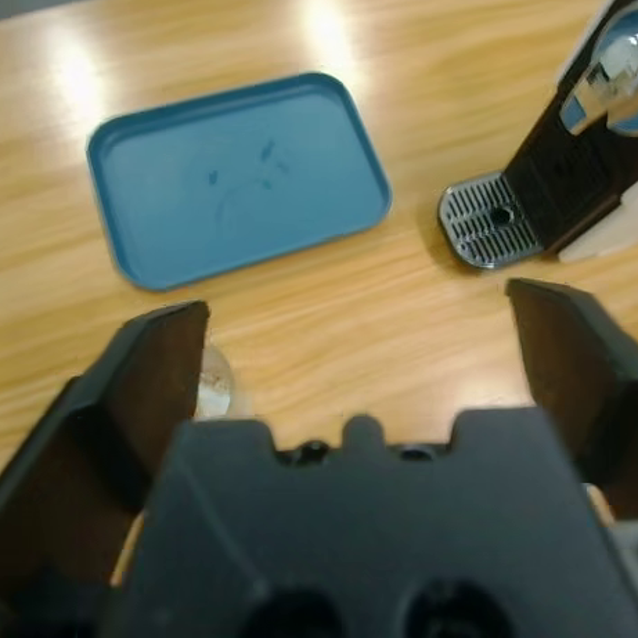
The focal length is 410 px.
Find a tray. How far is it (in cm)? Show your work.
Pixel: (230, 180)
Edges: (103, 214), (367, 137)
Size in the image = √((367 - 103)² + (214 - 137)²) = 275 px
True size ≈ 24.0 cm
Distance from the camera = focal length · true size / size in the image = 410 · 24.0 / 275 = 35.8 cm
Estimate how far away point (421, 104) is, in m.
0.406
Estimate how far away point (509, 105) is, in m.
0.414
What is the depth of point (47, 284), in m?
0.328
